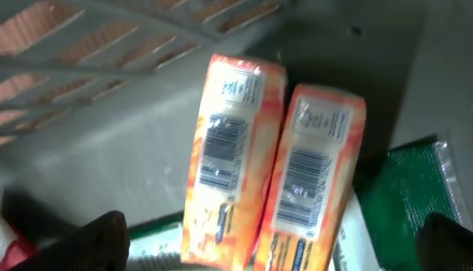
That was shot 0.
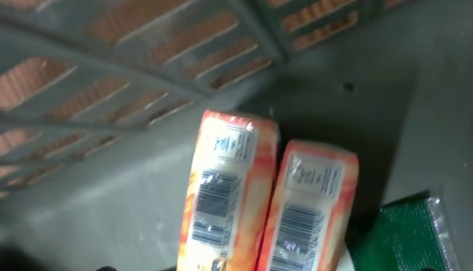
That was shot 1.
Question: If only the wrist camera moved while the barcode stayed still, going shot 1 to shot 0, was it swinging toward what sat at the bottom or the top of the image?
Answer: the bottom

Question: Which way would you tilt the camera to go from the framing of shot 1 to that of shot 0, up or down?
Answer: down

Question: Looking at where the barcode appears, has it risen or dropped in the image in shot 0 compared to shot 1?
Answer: risen

